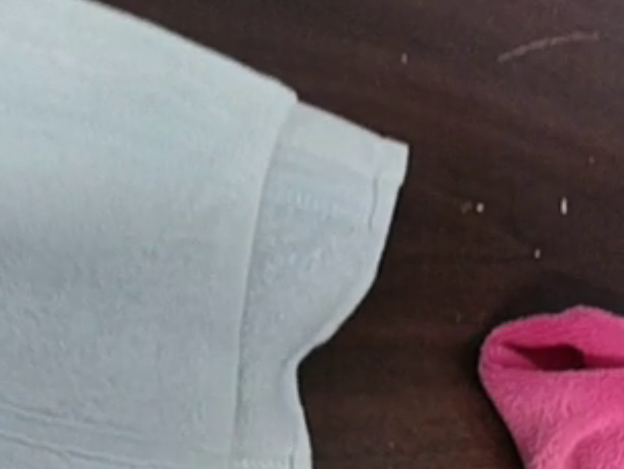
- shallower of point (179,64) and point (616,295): point (179,64)
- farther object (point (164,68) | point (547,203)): point (547,203)
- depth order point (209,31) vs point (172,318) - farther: point (209,31)
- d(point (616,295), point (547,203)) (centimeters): 4.1
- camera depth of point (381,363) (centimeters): 18.3
